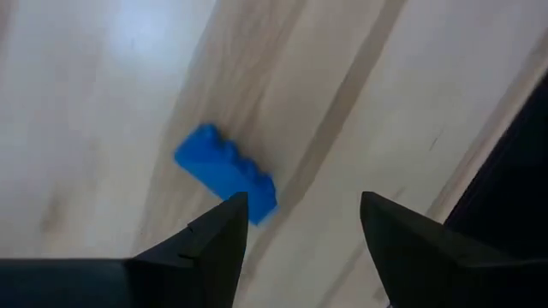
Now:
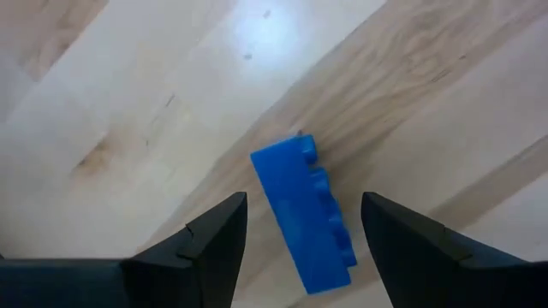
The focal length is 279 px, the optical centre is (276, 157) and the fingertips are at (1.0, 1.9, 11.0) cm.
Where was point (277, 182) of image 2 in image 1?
[204, 168]
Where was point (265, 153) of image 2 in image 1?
[184, 150]
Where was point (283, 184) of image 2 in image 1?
[209, 168]
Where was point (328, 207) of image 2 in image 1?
[243, 167]
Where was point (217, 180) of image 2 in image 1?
[160, 184]
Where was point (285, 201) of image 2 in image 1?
[215, 178]
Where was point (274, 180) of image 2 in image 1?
[200, 168]
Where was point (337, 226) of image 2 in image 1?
[254, 174]
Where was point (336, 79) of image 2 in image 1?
[209, 72]
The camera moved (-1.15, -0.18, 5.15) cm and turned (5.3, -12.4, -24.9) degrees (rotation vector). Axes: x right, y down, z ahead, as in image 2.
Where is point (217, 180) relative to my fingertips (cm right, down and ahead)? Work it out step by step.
In image 1: (160, 184)
Lens distortion: small
Corrected for the turn = (160, 184) rotated by (-5.3, 12.4, 24.9) degrees = (218, 171)
Disparity in y = 171 - 180 = -9 px, too small to triangulate
Estimated depth: about 13.8 cm
Right of the camera = (x - centre x) * depth / focal length = (217 - 276) * 13.8 / 279 = -2.9 cm
Down from the camera = (y - centre y) * depth / focal length = (180 - 157) * 13.8 / 279 = 1.1 cm
From the fingertips = (right, down, depth) - fingertips = (-2.9, 1.1, 13.8) - (1.0, 1.9, 11.0) = (-3.9, -0.8, 2.8) cm
Between the fingers? no
